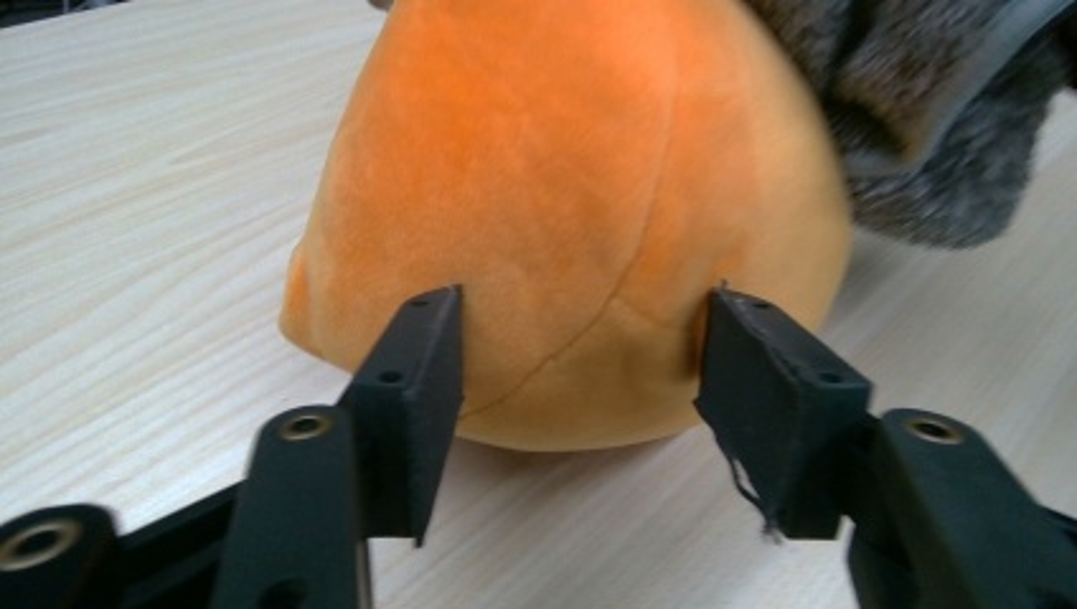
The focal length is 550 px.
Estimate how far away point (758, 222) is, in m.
0.102
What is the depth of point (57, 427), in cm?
16.4
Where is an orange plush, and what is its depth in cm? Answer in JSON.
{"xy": [580, 168], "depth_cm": 11.3}
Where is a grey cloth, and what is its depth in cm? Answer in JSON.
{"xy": [936, 72], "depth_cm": 11.2}
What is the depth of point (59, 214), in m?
0.218
